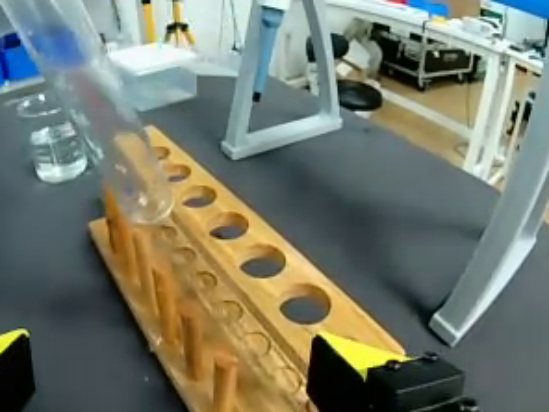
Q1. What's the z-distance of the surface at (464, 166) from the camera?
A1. 180.0 centimeters

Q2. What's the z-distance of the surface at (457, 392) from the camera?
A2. 7.5 centimeters

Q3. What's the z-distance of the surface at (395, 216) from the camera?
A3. 35.5 centimeters

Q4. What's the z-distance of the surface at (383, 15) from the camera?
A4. 174.2 centimeters

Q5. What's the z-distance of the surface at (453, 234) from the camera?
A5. 33.7 centimeters

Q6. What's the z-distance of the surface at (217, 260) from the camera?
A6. 17.6 centimeters

